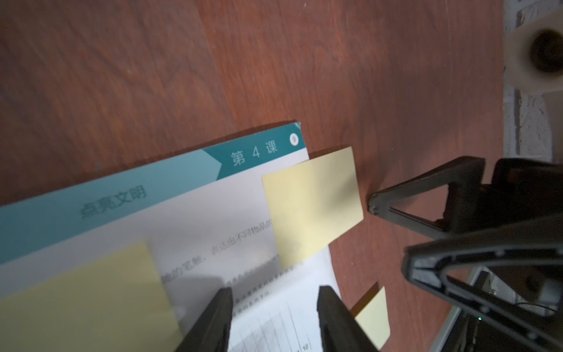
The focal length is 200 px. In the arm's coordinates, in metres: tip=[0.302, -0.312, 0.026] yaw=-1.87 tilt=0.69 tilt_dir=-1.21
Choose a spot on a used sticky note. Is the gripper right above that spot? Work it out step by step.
Used sticky note: pixel (372, 318)
Going straight down, the gripper lands at: (265, 275)
Offset right in the picture ≈ 0.107 m
Offset up in the picture ≈ -0.069 m
Picture right, in the arm's axes = (cos(yaw), sin(yaw)) = (cos(-1.87), sin(-1.87)) = (-0.295, -0.956)
Picture up, in the arm's axes = (-sin(yaw), cos(yaw)) = (0.956, -0.295)
Move = offset right × picture right + offset up × picture up = 0.107 × (-0.295, -0.956) + (-0.069) × (0.956, -0.295) = (-0.098, -0.082) m
Goal = tip + move = (0.302, -0.312) + (-0.098, -0.082) = (0.204, -0.394) m
Distance to move = √((-0.098)² + (-0.082)²) = 0.128 m
Lined up (within 0.02 m)? 0.128 ≥ 0.02, so no
